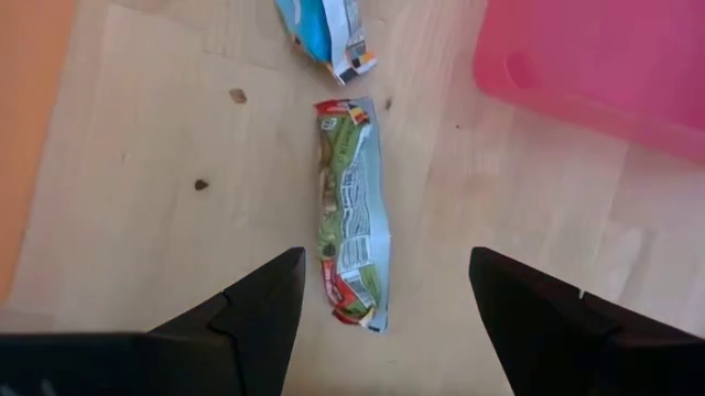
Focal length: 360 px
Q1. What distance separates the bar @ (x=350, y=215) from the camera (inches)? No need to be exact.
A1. about 7 inches

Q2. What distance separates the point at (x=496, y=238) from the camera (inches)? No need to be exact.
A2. about 9 inches

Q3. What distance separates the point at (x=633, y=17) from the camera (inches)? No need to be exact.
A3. about 9 inches

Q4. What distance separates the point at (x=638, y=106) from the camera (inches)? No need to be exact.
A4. about 9 inches

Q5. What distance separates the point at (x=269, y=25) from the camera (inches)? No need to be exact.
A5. about 8 inches

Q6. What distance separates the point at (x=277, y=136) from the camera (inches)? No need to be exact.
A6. about 8 inches

